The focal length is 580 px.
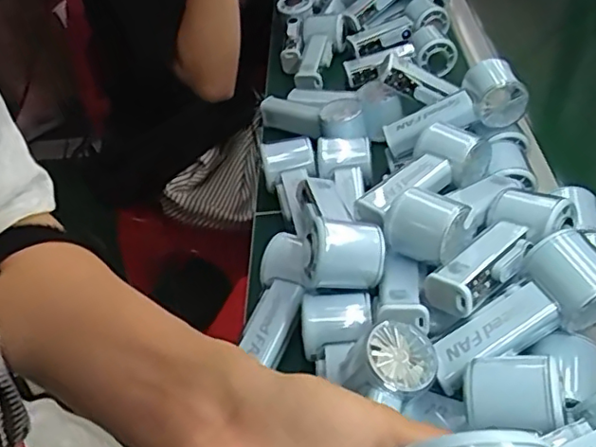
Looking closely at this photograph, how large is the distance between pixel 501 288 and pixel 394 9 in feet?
1.939

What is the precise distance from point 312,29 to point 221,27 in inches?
7.93

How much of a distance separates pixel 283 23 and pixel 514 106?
17.07 inches

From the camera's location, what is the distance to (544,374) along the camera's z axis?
378mm

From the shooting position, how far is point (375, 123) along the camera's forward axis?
2.261 ft

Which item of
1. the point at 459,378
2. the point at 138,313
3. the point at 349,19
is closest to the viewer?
the point at 138,313

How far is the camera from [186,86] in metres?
0.956

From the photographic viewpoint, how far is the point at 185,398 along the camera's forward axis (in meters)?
0.208

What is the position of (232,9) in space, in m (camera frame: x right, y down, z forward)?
(-0.079, -0.260, 0.710)

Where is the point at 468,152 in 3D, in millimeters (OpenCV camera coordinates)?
(163, -67, 547)

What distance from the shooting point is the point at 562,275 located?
16.38 inches

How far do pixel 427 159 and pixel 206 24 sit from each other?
1.126 feet

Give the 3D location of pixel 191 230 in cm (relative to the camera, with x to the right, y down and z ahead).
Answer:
(-17.8, 1.2, 98.0)

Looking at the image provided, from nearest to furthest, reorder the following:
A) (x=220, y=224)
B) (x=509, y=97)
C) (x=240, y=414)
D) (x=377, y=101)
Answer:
(x=240, y=414) → (x=509, y=97) → (x=377, y=101) → (x=220, y=224)

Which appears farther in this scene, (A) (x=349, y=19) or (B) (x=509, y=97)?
(A) (x=349, y=19)

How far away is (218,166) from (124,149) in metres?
0.170

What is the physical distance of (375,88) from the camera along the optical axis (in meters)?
0.696

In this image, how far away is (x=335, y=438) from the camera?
196mm

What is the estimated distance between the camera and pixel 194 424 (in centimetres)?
20.0

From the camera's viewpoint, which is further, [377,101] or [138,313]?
[377,101]

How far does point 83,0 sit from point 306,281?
73.4cm

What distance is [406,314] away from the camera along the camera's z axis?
0.434 m

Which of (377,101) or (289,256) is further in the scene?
(377,101)
